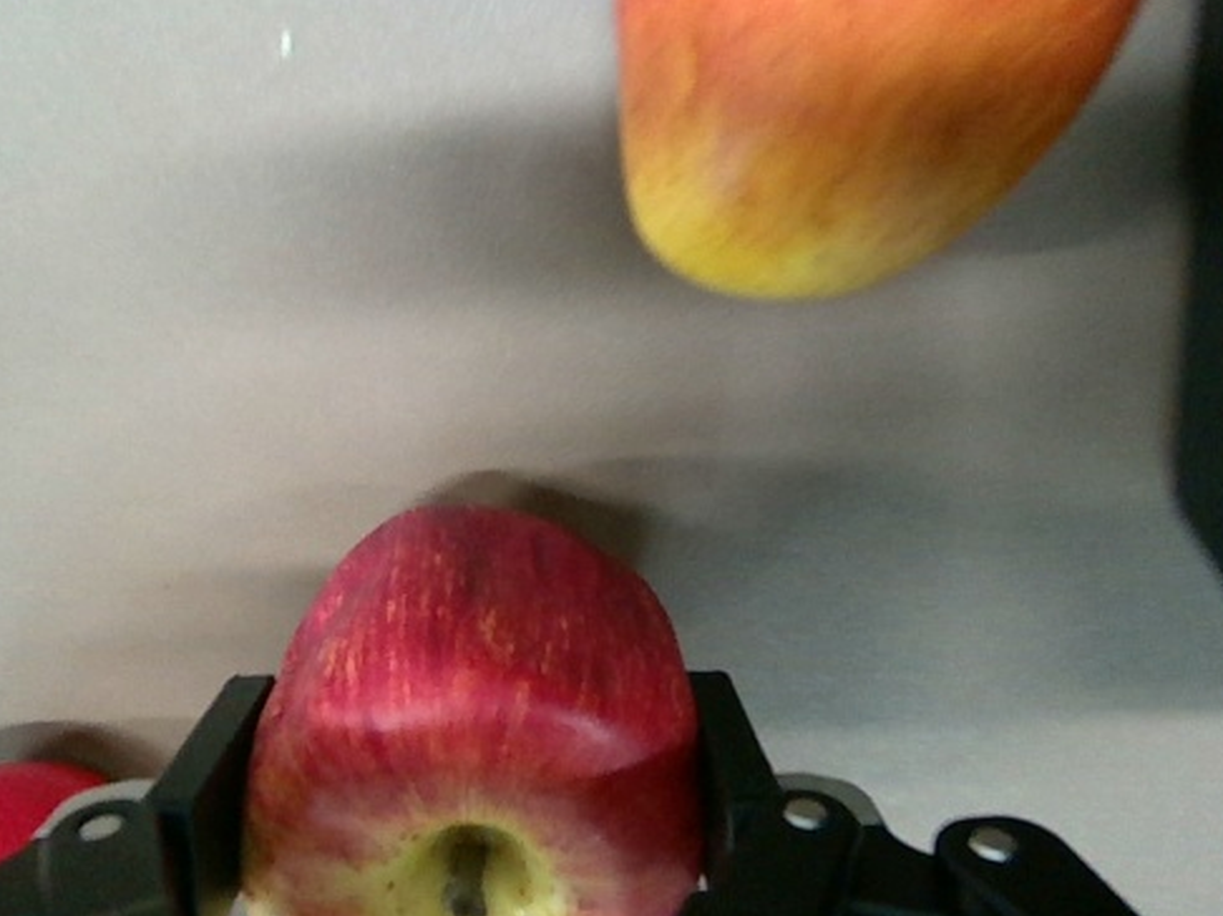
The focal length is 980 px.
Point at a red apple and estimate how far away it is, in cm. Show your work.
Position in the image: (476, 738)
Opposite edges: (260, 723), (695, 723)
Span in the image = 695 - 260 = 435 px
Real span ≈ 5.8 cm
Depth = focal length × real span / span in the image = 980 × 5.8 / 435 = 13.1 cm
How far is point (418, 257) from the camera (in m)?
0.165
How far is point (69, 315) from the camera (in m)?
0.178
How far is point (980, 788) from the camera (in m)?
0.187
